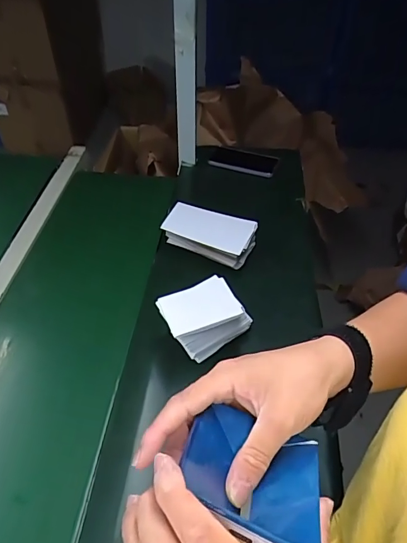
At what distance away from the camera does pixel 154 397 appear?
0.596 m

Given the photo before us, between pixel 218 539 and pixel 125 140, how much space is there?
1.422 metres

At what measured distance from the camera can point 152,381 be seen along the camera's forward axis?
60.5 centimetres

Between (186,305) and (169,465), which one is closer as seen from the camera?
(169,465)

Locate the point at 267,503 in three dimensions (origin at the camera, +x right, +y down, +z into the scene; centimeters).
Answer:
(3.7, 13.5, 24.1)

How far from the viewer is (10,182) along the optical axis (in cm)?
107.3

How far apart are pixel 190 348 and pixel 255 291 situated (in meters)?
0.232

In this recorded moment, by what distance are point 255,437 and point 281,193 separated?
33.18 inches

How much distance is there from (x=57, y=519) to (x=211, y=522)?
461 millimetres

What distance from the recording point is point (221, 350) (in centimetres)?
64.8

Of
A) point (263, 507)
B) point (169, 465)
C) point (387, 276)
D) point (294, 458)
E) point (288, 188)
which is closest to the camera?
point (169, 465)

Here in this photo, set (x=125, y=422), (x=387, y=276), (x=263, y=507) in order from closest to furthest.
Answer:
(x=263, y=507) → (x=125, y=422) → (x=387, y=276)

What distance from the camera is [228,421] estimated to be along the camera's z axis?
278mm

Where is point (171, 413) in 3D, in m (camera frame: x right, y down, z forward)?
(-0.020, 0.087, 0.254)

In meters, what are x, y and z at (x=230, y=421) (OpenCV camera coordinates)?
(0.018, 0.100, 0.278)

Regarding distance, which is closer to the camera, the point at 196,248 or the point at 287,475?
the point at 287,475

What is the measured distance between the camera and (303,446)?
275mm

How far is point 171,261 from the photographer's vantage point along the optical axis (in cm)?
78.3

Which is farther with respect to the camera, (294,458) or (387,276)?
(387,276)

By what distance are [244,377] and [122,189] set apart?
78.3cm

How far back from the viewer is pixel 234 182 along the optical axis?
39.55 inches

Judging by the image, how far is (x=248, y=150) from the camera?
1028 millimetres

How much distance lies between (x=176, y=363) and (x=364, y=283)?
92.6 cm
